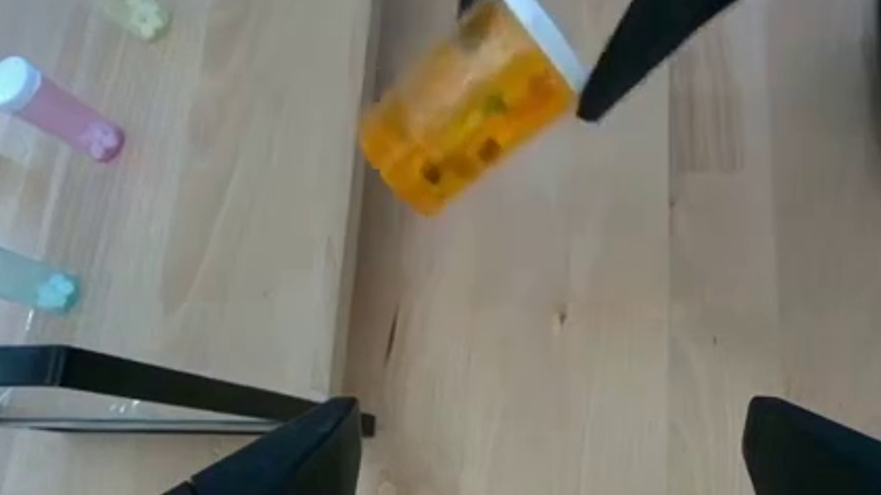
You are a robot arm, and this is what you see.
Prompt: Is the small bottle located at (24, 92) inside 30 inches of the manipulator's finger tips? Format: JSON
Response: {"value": true}

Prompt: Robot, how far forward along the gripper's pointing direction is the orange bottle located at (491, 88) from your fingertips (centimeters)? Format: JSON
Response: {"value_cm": 10.8}

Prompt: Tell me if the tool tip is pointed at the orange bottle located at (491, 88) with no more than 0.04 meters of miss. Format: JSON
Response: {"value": false}

